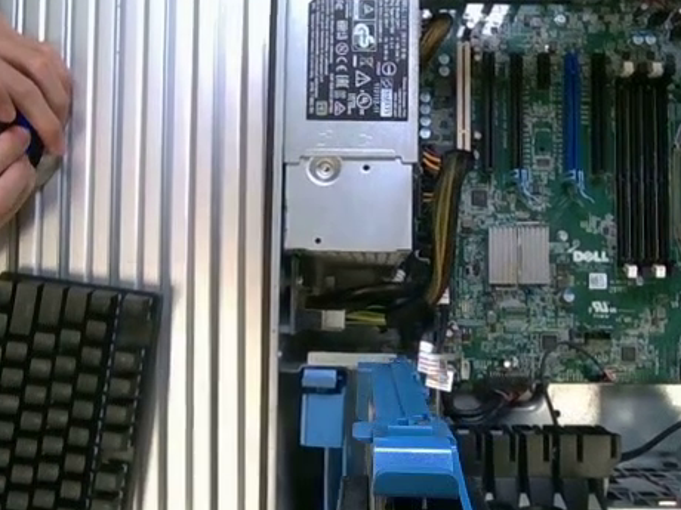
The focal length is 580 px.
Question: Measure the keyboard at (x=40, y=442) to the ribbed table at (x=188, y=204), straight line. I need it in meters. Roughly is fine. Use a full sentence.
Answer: The direct distance between the keyboard at (x=40, y=442) and the ribbed table at (x=188, y=204) works out to 0.20 meters.

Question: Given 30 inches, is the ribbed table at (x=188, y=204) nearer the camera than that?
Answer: yes

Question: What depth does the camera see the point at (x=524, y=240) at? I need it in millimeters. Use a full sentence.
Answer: Relative to the camera, the point at (x=524, y=240) sits at a depth of 412 millimeters.

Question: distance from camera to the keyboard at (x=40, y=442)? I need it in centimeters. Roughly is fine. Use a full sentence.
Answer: The keyboard at (x=40, y=442) has a depth from the camera of 42 centimeters.

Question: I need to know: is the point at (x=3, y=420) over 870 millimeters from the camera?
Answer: no

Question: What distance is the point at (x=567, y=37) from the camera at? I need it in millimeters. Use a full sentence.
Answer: The z-distance from the camera to the point at (x=567, y=37) is 430 millimeters.

